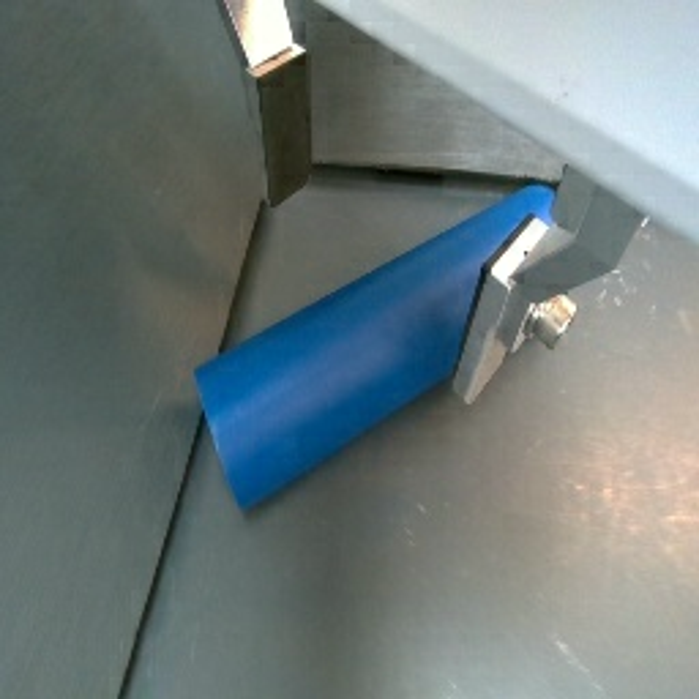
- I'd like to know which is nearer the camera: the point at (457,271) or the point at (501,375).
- Closer: the point at (457,271)
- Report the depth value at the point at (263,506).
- Approximately 0.154 metres.
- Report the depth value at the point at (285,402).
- I'd say 0.133 metres.
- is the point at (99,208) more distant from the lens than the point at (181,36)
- No
